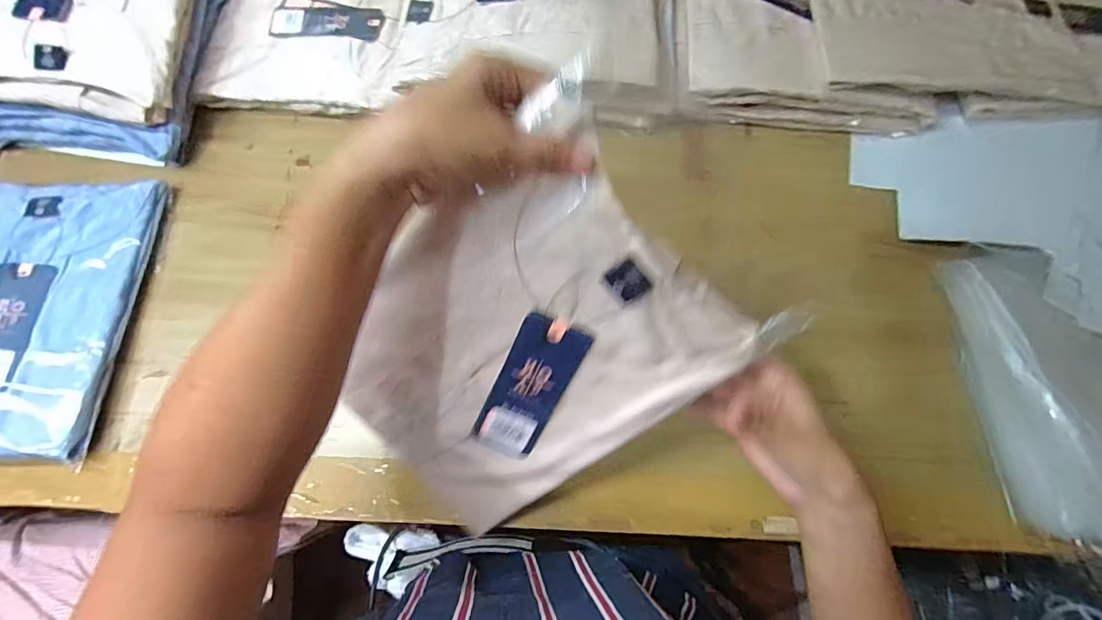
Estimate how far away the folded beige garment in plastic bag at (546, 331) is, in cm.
31.9
